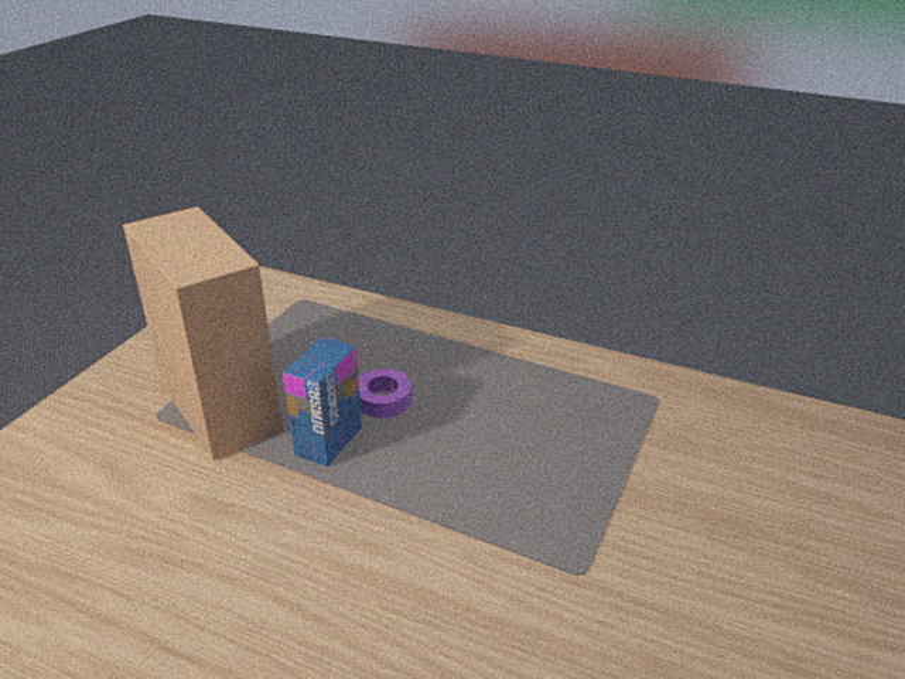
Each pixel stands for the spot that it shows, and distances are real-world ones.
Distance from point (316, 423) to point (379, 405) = 92 mm
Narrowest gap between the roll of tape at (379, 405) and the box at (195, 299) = 78 mm
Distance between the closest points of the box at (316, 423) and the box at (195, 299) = 29 mm
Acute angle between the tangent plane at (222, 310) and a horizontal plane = 90°
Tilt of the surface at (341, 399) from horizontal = 90°
